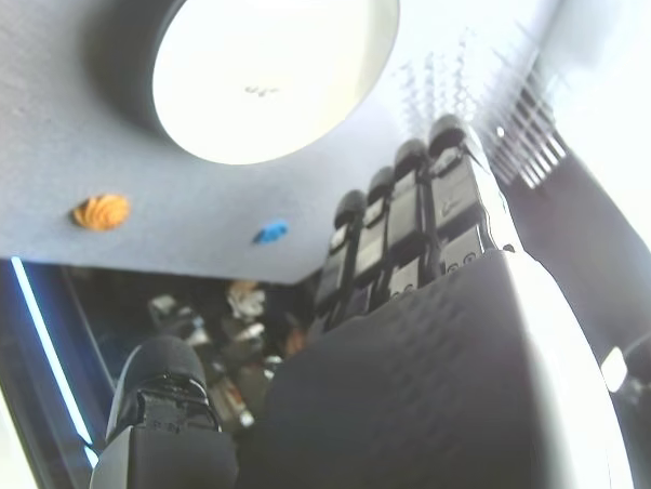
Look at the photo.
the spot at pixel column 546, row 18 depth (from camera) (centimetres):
43.3
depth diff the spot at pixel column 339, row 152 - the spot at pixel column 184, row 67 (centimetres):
20.7
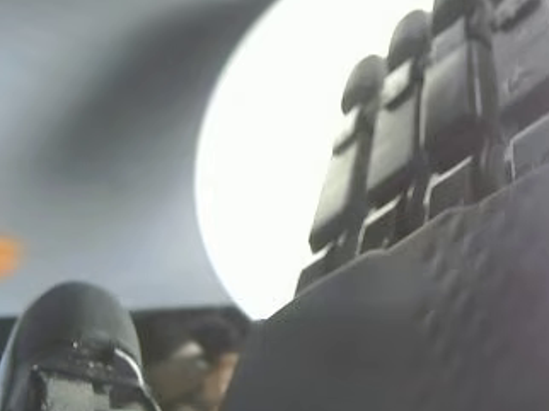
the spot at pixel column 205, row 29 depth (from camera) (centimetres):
21.9
